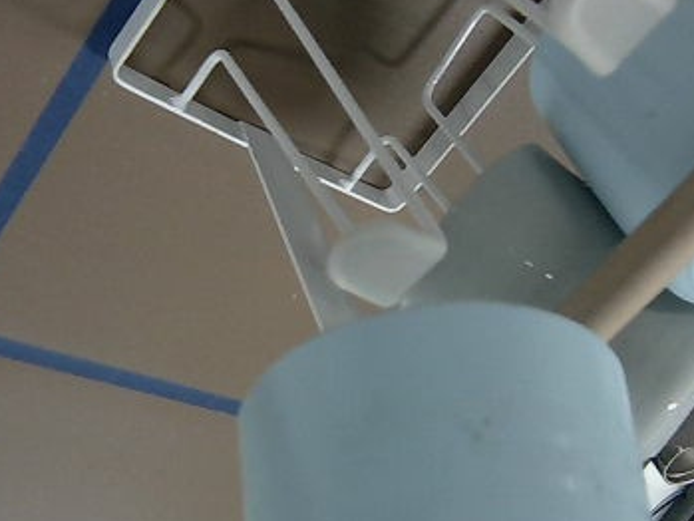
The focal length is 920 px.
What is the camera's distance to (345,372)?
123 millimetres

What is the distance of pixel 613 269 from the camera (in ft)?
0.651

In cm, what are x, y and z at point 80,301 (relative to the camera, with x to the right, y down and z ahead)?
(-10.9, 1.7, 38.2)

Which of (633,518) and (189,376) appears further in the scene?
(189,376)

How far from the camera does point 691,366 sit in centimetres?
24.7

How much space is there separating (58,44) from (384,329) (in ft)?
0.742

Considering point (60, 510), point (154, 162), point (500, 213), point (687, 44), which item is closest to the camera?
point (687, 44)

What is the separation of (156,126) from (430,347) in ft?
0.782

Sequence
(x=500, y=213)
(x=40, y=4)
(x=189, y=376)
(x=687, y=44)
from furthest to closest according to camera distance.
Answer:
1. (x=189, y=376)
2. (x=40, y=4)
3. (x=500, y=213)
4. (x=687, y=44)

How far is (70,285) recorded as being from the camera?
0.375 metres

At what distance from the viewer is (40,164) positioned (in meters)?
0.336

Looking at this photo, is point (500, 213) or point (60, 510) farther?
point (60, 510)

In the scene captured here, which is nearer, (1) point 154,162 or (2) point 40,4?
(2) point 40,4

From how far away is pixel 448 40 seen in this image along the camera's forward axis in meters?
0.349

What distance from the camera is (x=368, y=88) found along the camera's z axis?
353 mm

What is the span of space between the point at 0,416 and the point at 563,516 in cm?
34.7

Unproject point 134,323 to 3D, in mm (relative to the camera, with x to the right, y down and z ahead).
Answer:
(-90, 27, 397)

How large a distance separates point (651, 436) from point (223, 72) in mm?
190

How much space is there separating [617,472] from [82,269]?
28.5 cm

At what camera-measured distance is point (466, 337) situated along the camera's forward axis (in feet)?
0.400

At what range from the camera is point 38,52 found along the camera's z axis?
0.309 meters

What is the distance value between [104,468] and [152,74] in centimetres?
21.5

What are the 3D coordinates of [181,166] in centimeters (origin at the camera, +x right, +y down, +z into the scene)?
(-6.3, -3.6, 35.2)
